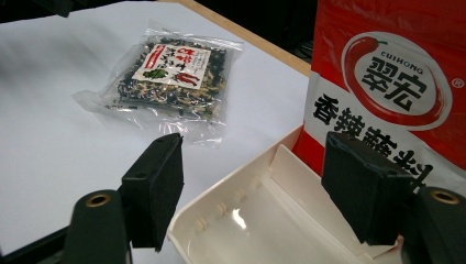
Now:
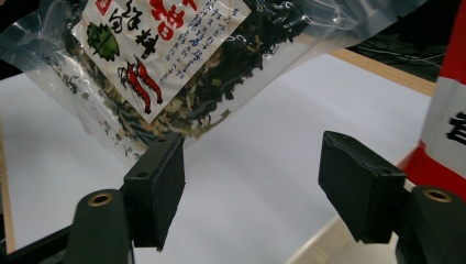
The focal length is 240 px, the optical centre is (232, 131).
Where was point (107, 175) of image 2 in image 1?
[31, 145]
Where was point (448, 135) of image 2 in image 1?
[314, 114]
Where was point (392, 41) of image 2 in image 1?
hidden
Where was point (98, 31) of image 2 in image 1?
moved
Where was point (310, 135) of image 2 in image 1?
[231, 116]
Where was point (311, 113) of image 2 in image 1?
[235, 98]
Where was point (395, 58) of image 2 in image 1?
hidden
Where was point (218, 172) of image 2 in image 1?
[145, 144]
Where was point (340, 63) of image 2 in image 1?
[267, 56]
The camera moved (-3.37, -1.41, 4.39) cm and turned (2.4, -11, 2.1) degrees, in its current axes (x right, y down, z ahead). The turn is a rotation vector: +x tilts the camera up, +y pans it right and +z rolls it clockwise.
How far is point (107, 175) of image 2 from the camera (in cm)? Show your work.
Same point in image 1: (31, 145)
Lens distortion: small
Without the rotation = (31, 145) rotated by (-2.4, 11, -2.1) degrees = (99, 158)
Shift in y = 158 − 175 = -17 px
Pixels from centre = 158 − 131 = 27 px
Depth = (focal length × move down − pixels from centre × move ahead) / shift = (240 × (-1.41) − 27 × 4.39) / (-17) = (-338.4 − 118.53) / (-17) = -456.93 / (-17) = 26.9 cm
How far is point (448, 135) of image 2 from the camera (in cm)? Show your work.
Same point in image 1: (314, 114)
Lens distortion: small
Without the rotation = (314, 114) rotated by (-2.4, 11, -2.1) degrees = (369, 119)
Shift in x = 369 − 448 = -79 px
Pixels from centre = 369 − 232 = 137 px
Depth = (focal length × move right − pixels from centre × move ahead) / shift = (240 × (-3.37) − 137 × 4.39) / (-79) = (-808.8 − 601.43) / (-79) = -1410.23 / (-79) = 17.9 cm
